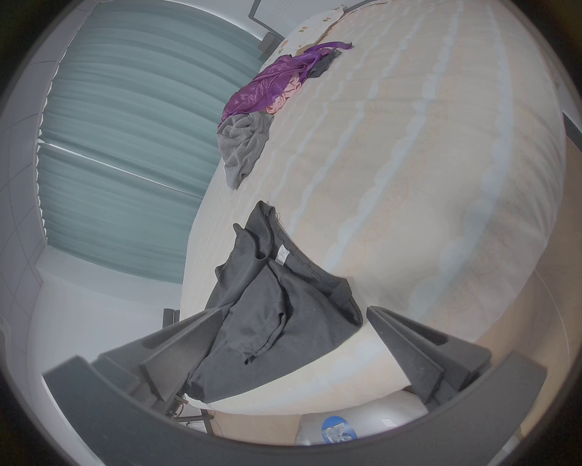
1. Find the depth of the spot at pixel [325, 363].
About 10.8 cm.
2. Which lies at the greater depth: the spot at pixel [156, 219] or the spot at pixel [357, 280]?
The spot at pixel [156, 219].
3. From the camera, how far is the spot at pixel [175, 260]?
About 192.5 cm.
4. What's the depth to the spot at pixel [156, 248]?
About 168.4 cm.
5. At what distance from the camera does the spot at pixel [337, 202] appear?
About 14.7 cm.
6. I want to know how far the spot at pixel [302, 294] is from the camera.
About 13.8 cm.
